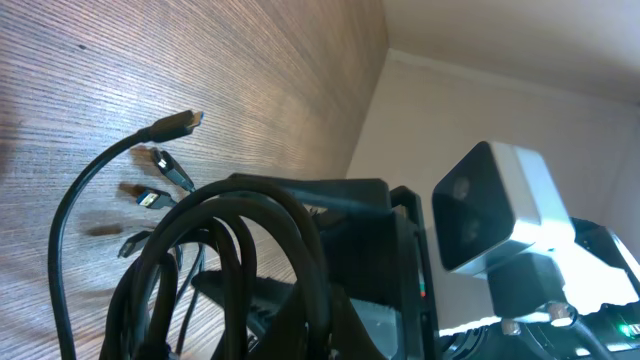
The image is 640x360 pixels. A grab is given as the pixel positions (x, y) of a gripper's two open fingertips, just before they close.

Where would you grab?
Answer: [[64, 128], [151, 145]]

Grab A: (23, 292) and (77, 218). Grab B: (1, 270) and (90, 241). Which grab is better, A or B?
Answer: B

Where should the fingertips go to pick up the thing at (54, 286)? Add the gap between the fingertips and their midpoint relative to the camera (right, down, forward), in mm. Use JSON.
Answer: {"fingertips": [[22, 264], [76, 245]], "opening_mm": 29, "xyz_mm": [-160, 44, 191]}

